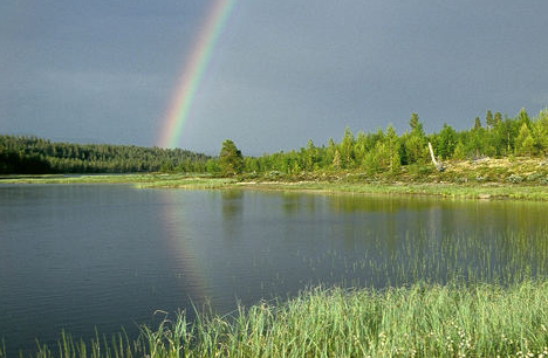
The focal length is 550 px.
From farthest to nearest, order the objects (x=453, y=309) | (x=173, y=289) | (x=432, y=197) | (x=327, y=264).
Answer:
1. (x=432, y=197)
2. (x=327, y=264)
3. (x=173, y=289)
4. (x=453, y=309)

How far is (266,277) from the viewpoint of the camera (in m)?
16.8

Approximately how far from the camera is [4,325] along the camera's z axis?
1191 cm

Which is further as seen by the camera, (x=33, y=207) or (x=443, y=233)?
(x=33, y=207)

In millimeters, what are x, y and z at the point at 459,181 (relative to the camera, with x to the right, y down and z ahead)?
(23990, 415, 70550)

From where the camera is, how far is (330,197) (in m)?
61.5

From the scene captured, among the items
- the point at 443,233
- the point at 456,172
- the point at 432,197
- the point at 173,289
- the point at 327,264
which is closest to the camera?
the point at 173,289

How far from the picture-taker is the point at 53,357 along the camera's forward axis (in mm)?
9597

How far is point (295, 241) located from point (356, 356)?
17.6m

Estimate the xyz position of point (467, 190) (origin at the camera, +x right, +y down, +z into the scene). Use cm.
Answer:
(2050, 120, 5762)

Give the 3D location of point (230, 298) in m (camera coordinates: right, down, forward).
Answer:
(-1.12, 3.09, 14.09)

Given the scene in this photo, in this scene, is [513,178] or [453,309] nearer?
[453,309]

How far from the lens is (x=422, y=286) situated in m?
13.5

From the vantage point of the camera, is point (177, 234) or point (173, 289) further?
point (177, 234)

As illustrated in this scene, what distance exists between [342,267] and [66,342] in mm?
9794

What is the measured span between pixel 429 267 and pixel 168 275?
327 inches

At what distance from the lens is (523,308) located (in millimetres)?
8354

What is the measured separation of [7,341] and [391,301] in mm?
7358

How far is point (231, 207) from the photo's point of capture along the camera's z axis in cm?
4839

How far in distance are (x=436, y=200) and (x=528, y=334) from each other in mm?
44130

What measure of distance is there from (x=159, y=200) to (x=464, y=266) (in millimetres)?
46729

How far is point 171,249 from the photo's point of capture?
23532 mm

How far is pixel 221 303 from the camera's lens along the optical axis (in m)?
13.5
